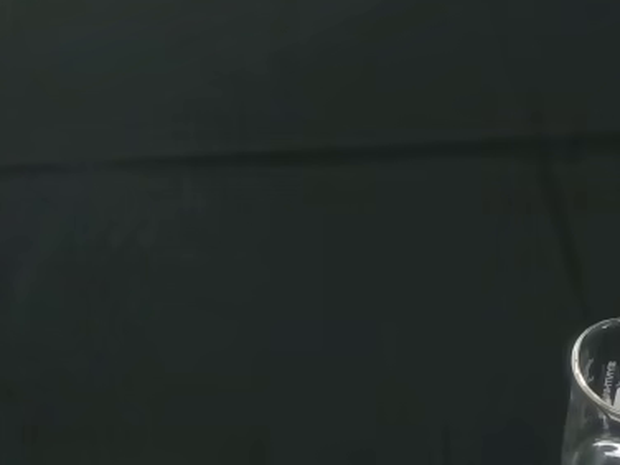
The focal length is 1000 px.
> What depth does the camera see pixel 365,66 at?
87.9cm
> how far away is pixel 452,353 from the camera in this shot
63.7cm
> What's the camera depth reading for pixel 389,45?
90.4cm
